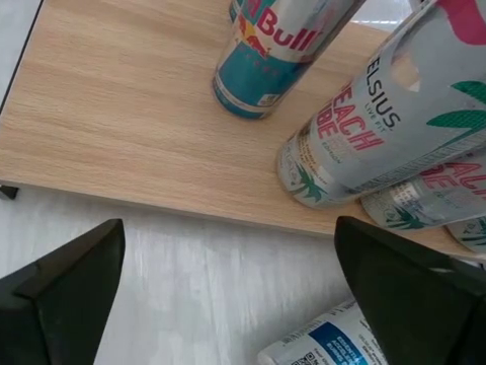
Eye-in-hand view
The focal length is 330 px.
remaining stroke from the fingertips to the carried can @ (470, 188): 0.05 m
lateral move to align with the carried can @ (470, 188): right: 0.12 m
